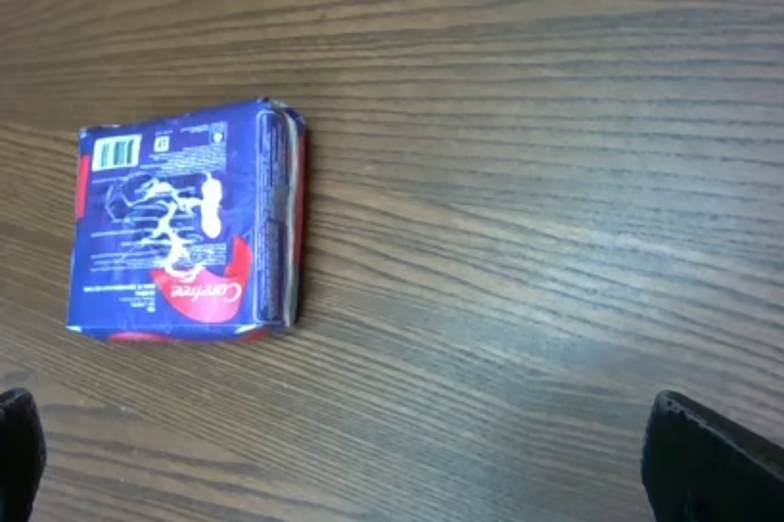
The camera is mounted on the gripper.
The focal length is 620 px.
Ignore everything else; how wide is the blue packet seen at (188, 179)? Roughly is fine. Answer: 5 inches
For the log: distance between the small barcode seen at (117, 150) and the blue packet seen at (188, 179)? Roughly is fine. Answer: 2 inches
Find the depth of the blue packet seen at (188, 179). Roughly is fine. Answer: 13 inches
